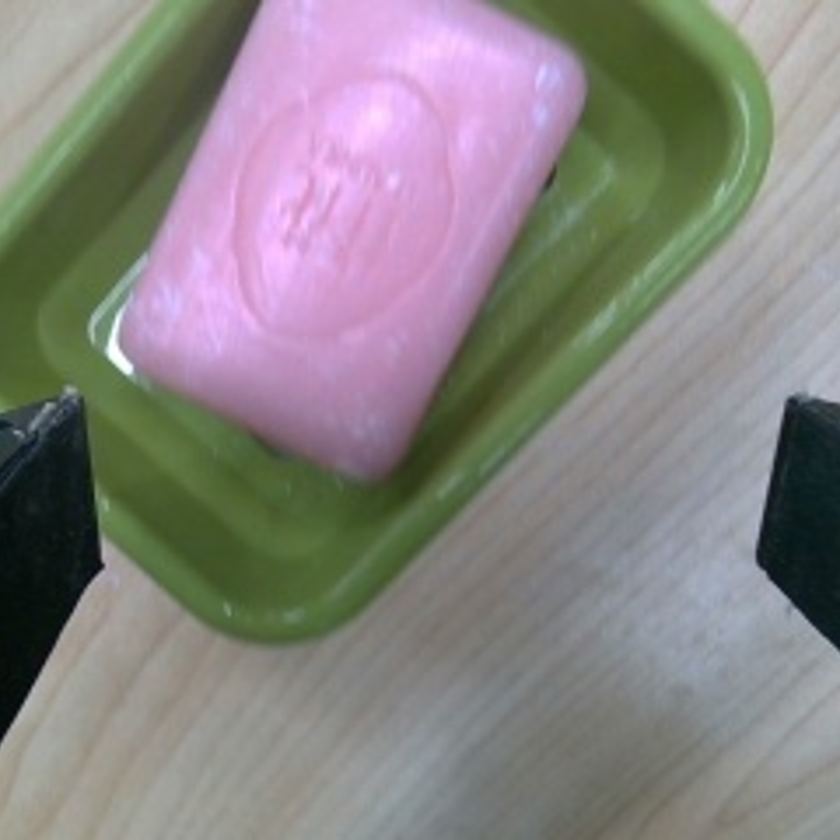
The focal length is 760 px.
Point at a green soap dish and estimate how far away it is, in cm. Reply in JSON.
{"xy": [274, 544], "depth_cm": 15.2}
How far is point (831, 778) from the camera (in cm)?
16.6
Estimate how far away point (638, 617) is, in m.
0.164
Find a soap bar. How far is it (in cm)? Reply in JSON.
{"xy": [397, 106], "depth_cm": 11.3}
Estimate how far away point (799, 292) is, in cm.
15.3
